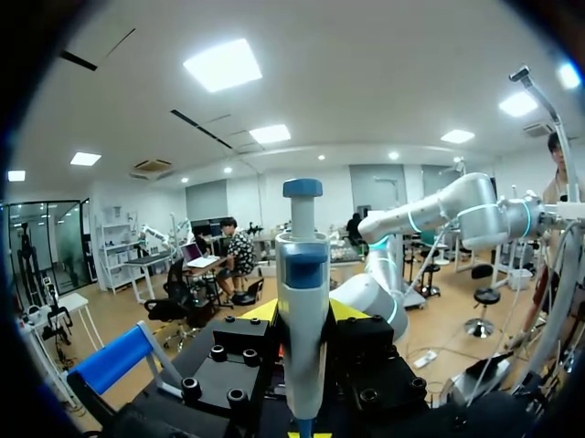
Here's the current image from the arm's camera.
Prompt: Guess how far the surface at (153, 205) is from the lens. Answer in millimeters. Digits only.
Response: 4230

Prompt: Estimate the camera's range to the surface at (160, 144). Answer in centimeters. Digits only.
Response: 231.2

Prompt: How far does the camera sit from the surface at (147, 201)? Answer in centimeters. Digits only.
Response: 400.7

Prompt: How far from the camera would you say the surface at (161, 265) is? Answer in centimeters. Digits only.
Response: 420.8

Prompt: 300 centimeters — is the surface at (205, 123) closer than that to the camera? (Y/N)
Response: Y

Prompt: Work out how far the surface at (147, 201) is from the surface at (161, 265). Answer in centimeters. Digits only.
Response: 179.2

